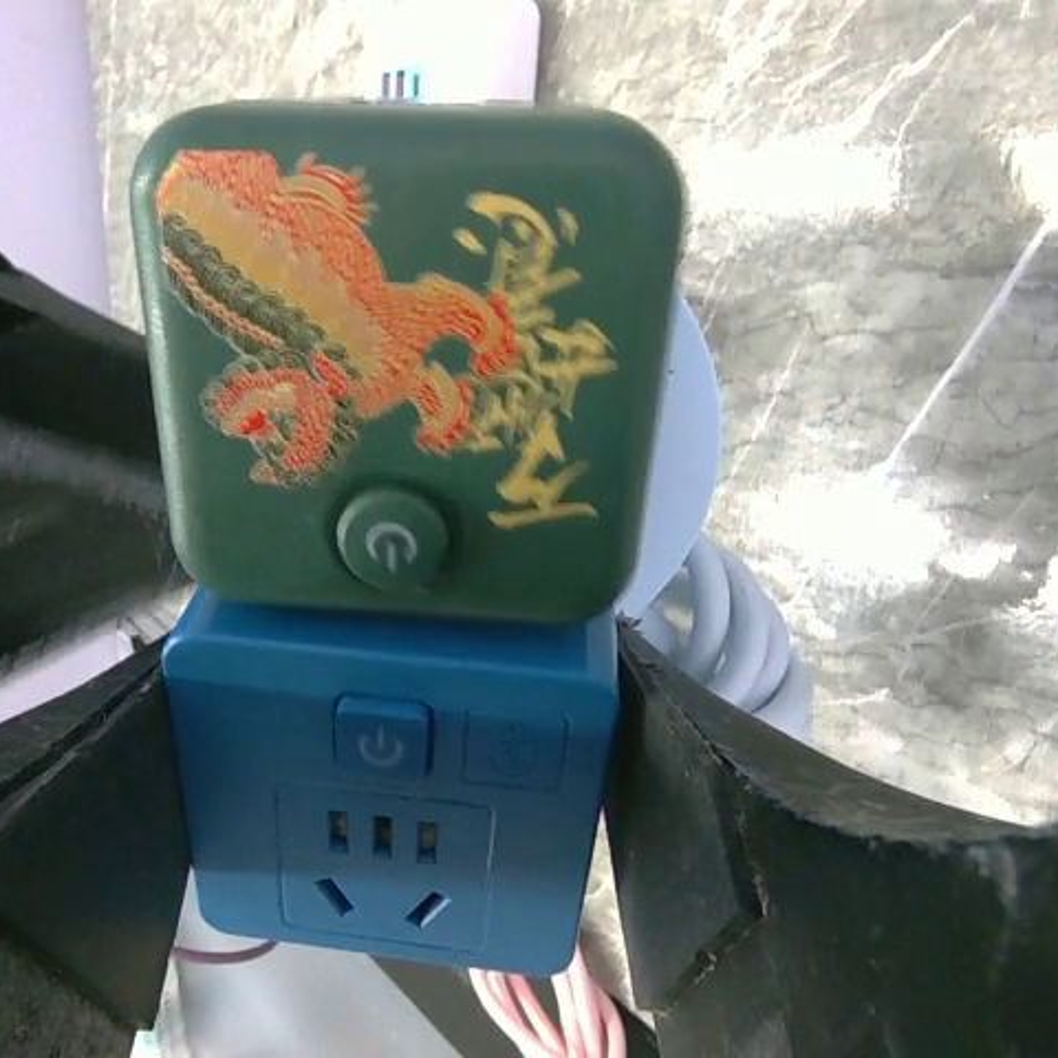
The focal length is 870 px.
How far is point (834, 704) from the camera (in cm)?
27.8
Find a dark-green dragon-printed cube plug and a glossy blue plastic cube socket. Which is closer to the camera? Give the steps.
Dark-green dragon-printed cube plug: pixel (406, 355), depth ~ 9.1 cm
Glossy blue plastic cube socket: pixel (391, 882), depth ~ 12.3 cm
Depths: 9.1 < 12.3
Closer: dark-green dragon-printed cube plug
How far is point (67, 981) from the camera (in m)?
0.089
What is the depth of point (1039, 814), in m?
0.235
